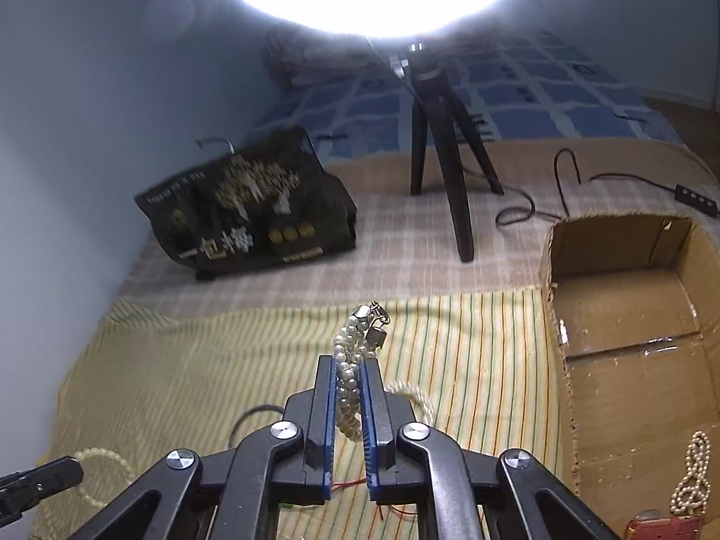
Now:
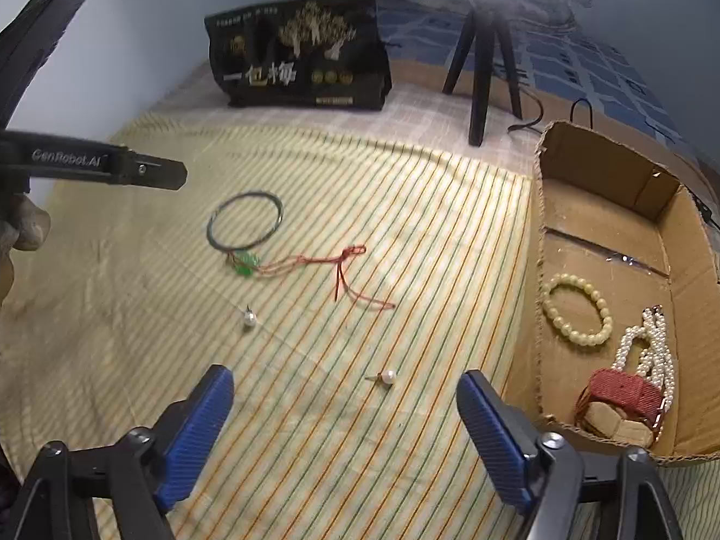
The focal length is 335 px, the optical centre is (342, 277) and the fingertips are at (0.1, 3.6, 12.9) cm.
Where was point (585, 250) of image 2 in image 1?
[614, 359]
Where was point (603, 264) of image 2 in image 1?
[635, 365]
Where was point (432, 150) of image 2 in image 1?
[429, 300]
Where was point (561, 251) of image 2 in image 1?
[591, 375]
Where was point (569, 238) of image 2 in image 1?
[595, 356]
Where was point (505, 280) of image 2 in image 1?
[541, 440]
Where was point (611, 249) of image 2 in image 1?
[640, 343]
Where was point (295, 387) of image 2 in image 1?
out of view
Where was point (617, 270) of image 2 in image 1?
[649, 362]
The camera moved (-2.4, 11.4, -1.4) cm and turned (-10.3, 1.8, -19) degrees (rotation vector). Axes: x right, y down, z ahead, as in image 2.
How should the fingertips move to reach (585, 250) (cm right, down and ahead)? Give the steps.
In image 1: (614, 359)
Lens distortion: too large to triangulate
Depth by eye ≈ 22.0 cm
Right of the camera ≈ 19.9 cm
Down from the camera ≈ -2.2 cm
From the fingertips = (right, down, depth) − fingertips = (19.9, -2.2, 22.0) − (0.1, 3.6, 12.9) = (19.8, -5.8, 9.1) cm
Is that point where the fingertips would close? no
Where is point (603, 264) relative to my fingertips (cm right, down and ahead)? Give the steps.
In image 1: (635, 365)
Lens distortion: too large to triangulate
Depth by eye ≈ 21.1 cm
Right of the camera ≈ 21.3 cm
Down from the camera ≈ -1.1 cm
From the fingertips = (right, down, depth) − fingertips = (21.3, -1.1, 21.1) − (0.1, 3.6, 12.9) = (21.2, -4.7, 8.2) cm
Is that point where the fingertips would close? no
